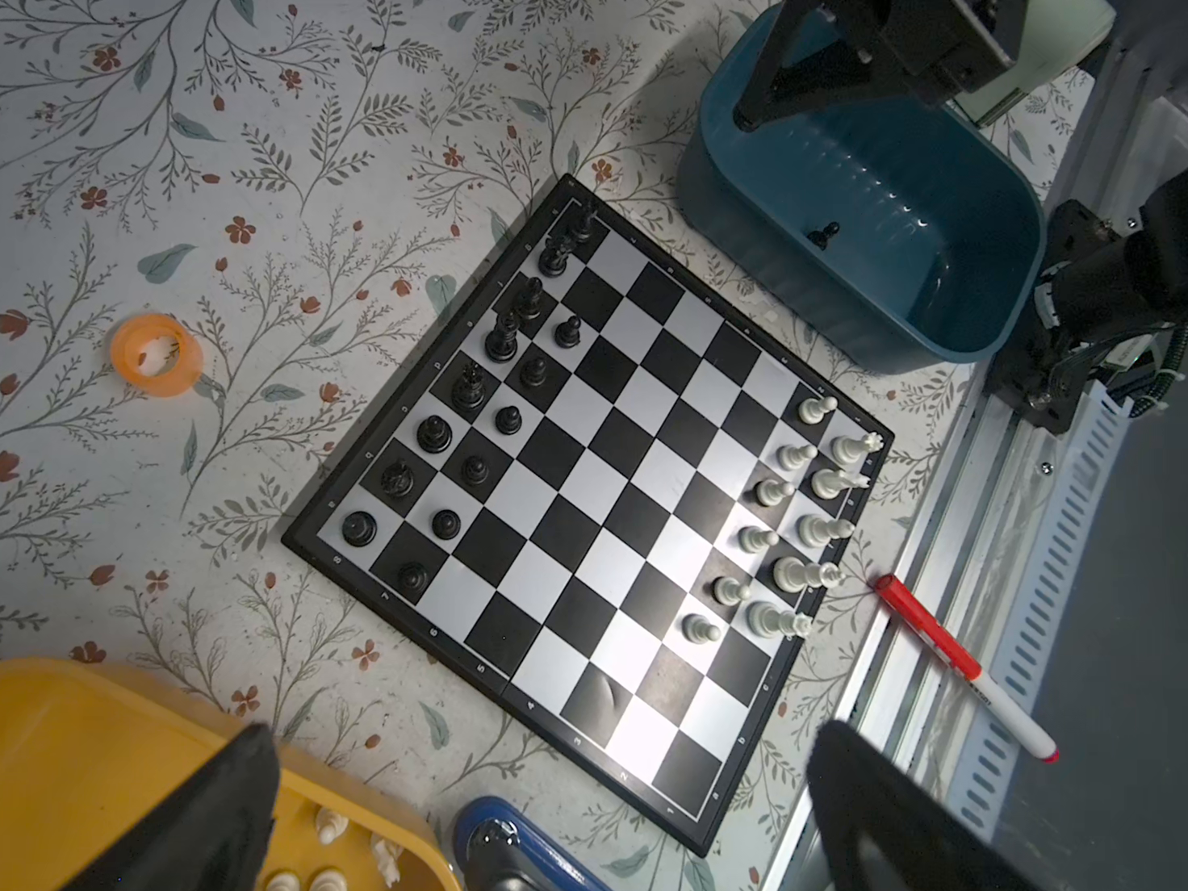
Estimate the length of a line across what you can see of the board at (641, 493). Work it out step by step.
Physical size ~ 27.9 cm
Opposite edges: (489, 697), (763, 331)
Apparent size = sqrt((763 - 489)**2 + (697 - 331)**2) = 457 px
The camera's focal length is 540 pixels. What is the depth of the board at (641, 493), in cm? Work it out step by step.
Depth = focal length * physical size / apparent size = 540 * 27.9 / 457 = 33.0 cm
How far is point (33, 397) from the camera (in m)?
0.294
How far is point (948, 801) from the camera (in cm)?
34.8
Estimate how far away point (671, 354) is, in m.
0.355
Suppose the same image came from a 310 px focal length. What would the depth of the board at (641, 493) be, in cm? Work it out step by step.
Depth = focal length * physical size / apparent size = 310 * 27.9 / 457 = 18.9 cm
